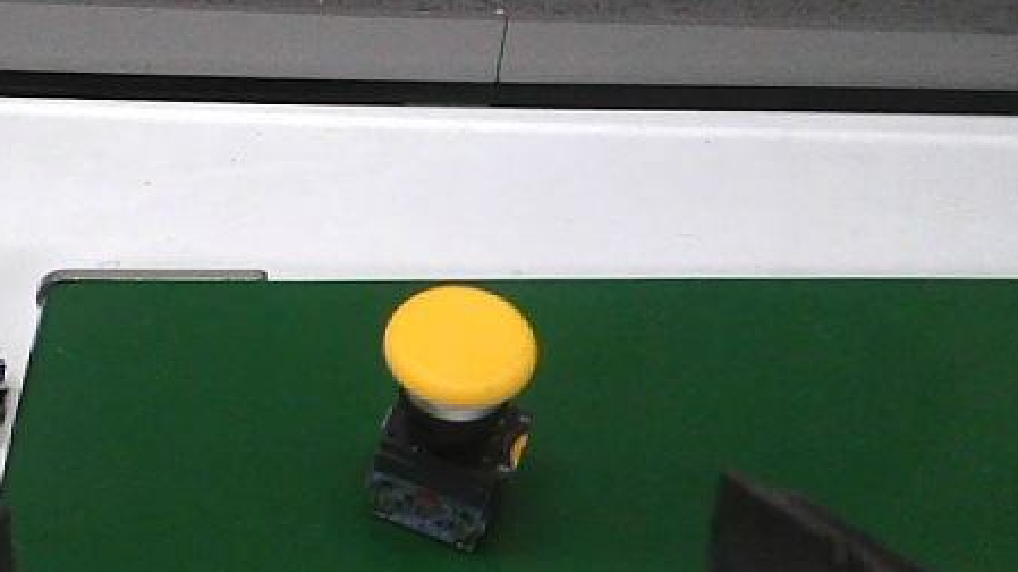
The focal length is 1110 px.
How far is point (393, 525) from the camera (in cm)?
32.6
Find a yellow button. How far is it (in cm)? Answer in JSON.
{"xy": [459, 343], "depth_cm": 27.5}
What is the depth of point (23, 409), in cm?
35.3
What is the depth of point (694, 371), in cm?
36.8
